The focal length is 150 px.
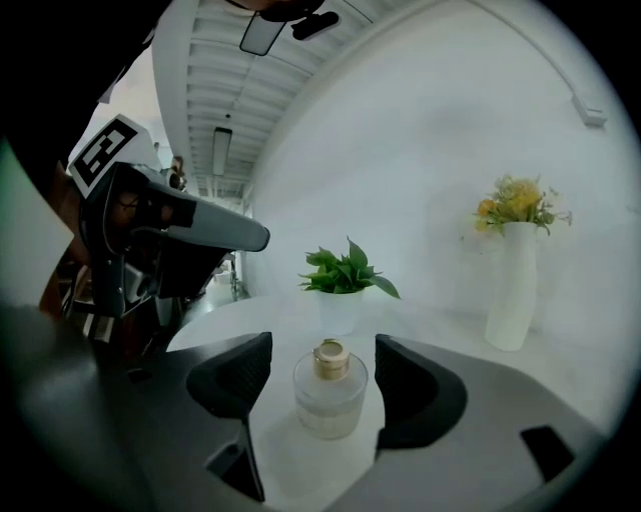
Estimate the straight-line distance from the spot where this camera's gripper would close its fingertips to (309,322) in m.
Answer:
0.305

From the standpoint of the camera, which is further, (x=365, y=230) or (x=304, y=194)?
(x=304, y=194)

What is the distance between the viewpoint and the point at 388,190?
0.527m

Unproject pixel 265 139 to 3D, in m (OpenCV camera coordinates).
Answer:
(-0.863, -1.796, 1.901)

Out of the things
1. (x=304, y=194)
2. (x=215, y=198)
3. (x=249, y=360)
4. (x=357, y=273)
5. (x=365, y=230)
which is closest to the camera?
(x=249, y=360)

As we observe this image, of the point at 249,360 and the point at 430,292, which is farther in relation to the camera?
the point at 430,292

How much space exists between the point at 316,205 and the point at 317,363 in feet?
2.920

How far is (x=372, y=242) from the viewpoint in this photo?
598mm

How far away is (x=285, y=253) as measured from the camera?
1.275m

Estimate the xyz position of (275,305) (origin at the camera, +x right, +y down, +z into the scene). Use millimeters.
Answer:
(-159, 171, 495)

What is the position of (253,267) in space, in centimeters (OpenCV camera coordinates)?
(-107.4, 18.0, 225.4)

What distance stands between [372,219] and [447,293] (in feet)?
1.265

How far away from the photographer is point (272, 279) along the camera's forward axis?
1.562 metres

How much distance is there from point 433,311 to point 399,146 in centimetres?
59.8

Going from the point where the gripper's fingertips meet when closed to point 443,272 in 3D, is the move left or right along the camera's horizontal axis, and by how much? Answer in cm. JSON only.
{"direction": "right", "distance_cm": 37.6}

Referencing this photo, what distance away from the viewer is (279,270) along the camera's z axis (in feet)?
4.575

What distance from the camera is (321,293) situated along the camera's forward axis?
27.7 centimetres

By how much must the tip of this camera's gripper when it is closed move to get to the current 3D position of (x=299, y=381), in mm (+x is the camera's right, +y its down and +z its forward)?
(-12, 56, 2)

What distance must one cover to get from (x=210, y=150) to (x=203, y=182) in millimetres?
1062

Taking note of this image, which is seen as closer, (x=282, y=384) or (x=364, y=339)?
(x=282, y=384)

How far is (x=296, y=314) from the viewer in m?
0.431

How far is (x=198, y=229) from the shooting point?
0.084m

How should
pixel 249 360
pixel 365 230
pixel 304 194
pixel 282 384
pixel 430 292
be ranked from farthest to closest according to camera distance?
pixel 304 194, pixel 365 230, pixel 430 292, pixel 282 384, pixel 249 360

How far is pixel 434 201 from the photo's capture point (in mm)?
399

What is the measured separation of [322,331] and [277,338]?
0.342ft

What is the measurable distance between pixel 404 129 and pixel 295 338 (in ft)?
2.572

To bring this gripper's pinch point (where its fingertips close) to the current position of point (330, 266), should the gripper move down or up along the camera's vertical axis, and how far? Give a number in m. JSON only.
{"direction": "up", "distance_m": 0.032}
